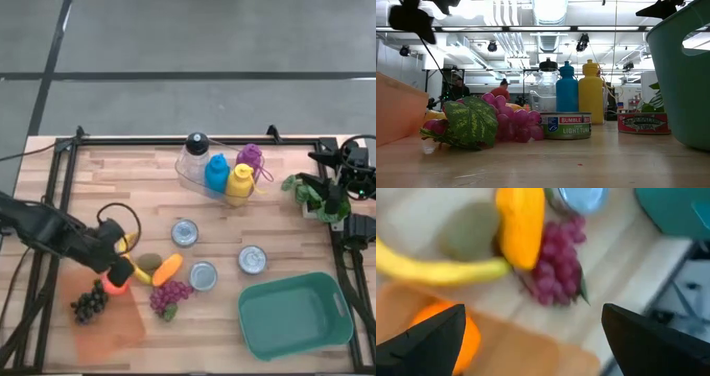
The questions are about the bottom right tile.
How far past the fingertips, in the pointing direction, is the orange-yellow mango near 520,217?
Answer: 14.3 centimeters.
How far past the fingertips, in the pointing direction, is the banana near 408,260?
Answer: 10.2 centimeters.
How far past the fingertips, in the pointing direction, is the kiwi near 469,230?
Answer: 12.5 centimeters.
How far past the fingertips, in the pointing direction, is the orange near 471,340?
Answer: 8.3 centimeters.
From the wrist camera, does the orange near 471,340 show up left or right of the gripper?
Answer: Left, that's it.
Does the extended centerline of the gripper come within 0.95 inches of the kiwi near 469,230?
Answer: no
